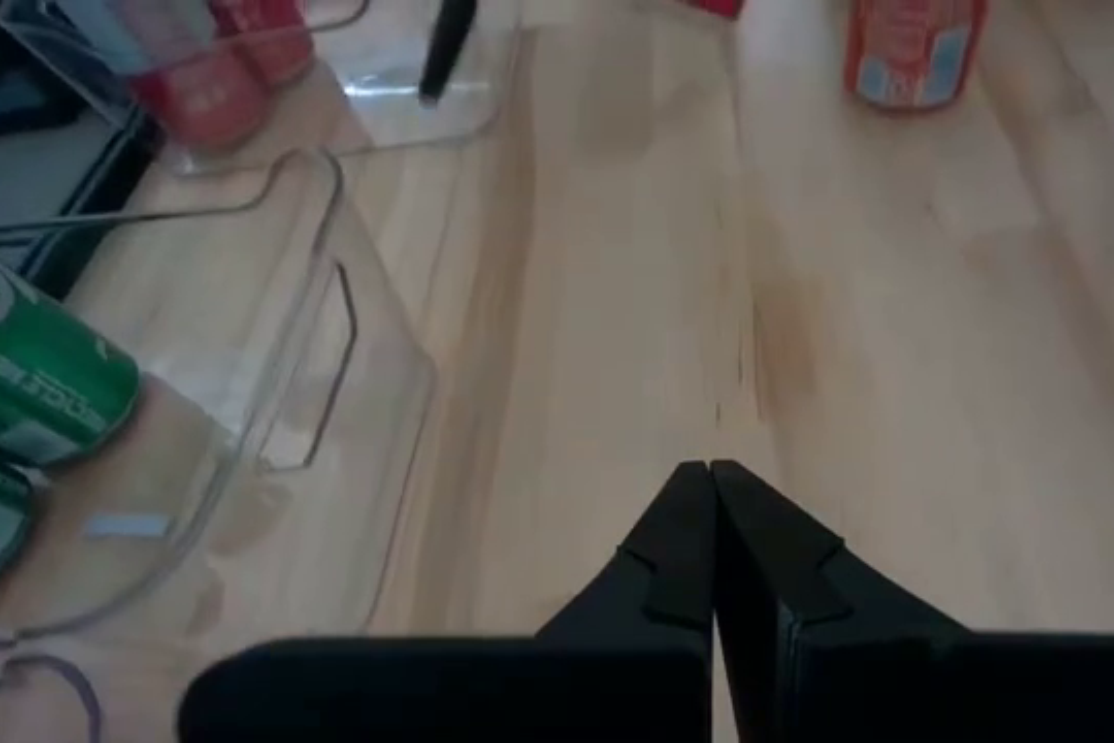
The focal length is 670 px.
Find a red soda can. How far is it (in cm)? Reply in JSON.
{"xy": [914, 38], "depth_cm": 32.5}
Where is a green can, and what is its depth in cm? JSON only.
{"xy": [58, 382], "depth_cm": 28.1}
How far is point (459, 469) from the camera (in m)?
0.280
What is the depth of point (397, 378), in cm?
31.1
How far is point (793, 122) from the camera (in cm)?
36.8
